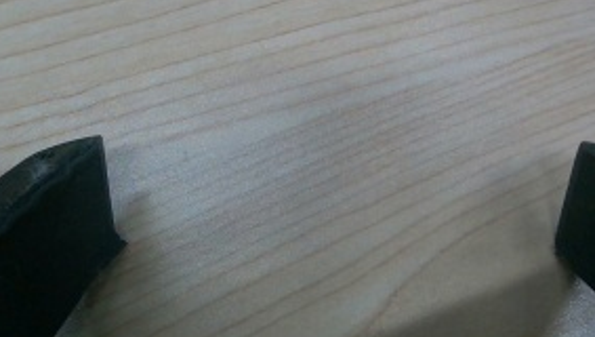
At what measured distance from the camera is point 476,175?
10.0 centimetres

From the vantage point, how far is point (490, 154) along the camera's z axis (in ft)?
0.335

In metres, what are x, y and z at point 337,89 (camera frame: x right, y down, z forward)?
(0.009, -0.019, 0.108)

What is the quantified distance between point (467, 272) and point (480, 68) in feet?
0.162

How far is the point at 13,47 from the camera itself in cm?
11.5

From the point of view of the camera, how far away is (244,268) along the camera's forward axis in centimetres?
9.2

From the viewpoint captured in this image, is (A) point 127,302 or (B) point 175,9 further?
(B) point 175,9

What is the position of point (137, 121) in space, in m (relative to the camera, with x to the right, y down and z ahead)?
(-0.037, -0.011, 0.104)

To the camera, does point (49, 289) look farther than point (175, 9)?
No

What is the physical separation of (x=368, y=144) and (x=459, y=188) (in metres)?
0.022

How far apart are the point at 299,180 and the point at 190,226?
0.025 metres

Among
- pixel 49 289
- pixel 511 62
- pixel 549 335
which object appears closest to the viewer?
pixel 49 289

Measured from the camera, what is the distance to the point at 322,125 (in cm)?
10.4

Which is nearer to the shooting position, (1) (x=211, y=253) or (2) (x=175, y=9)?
(1) (x=211, y=253)

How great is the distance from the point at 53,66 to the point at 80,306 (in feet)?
0.196

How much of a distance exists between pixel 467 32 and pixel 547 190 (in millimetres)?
43

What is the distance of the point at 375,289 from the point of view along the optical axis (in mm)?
92

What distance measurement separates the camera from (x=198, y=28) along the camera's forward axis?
0.372ft

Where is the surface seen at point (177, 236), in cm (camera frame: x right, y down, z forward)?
(-2.5, 1.4, 9.4)

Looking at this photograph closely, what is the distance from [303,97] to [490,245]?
51 mm

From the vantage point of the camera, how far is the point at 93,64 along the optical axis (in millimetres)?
110

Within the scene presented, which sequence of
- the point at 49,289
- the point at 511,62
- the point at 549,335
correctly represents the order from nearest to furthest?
the point at 49,289 < the point at 549,335 < the point at 511,62

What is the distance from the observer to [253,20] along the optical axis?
0.114 m
